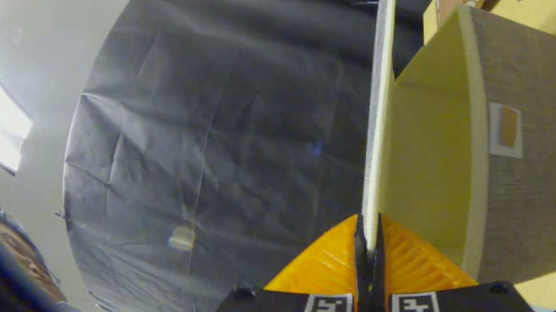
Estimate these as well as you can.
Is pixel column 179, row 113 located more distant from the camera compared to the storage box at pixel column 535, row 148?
yes

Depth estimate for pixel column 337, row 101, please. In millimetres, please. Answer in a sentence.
The camera sees pixel column 337, row 101 at a depth of 812 mm.

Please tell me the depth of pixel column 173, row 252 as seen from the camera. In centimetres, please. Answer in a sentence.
Pixel column 173, row 252 lies at roughly 85.3 cm from the camera.

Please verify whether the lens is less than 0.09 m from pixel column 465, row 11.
no

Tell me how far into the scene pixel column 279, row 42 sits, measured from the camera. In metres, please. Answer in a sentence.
Pixel column 279, row 42 lies at roughly 0.873 m from the camera.

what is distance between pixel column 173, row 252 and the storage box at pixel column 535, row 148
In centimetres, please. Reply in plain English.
Straight-line distance, pixel column 173, row 252 to the storage box at pixel column 535, row 148: 98.2 cm.

